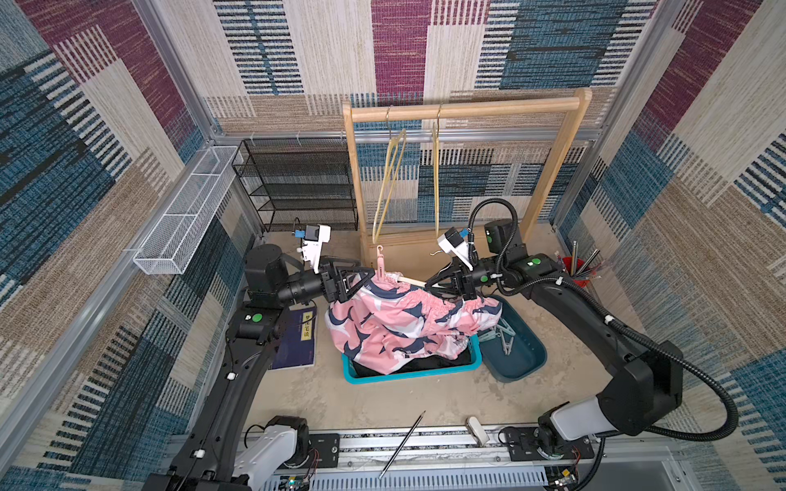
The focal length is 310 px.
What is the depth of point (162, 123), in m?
0.76
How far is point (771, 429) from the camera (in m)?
0.56
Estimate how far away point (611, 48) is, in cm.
79.4
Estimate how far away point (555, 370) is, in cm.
87.1
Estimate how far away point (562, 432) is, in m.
0.63
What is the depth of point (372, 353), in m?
0.79
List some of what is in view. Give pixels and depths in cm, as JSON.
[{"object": "white clothespin", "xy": [507, 346], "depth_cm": 89.8}, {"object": "small white block", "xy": [475, 429], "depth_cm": 75.3}, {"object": "black wire shelf rack", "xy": [294, 184], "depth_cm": 111.6}, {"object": "thin metal rod", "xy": [417, 423], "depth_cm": 78.9}]
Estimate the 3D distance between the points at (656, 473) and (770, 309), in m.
0.45
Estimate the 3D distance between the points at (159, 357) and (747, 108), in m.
1.34
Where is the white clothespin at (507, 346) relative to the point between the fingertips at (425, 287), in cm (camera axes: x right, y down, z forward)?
25.6, 19.2, 20.2
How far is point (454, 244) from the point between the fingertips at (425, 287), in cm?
12.3
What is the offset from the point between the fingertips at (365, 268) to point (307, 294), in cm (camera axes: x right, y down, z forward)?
-10.3, 4.7, -6.6
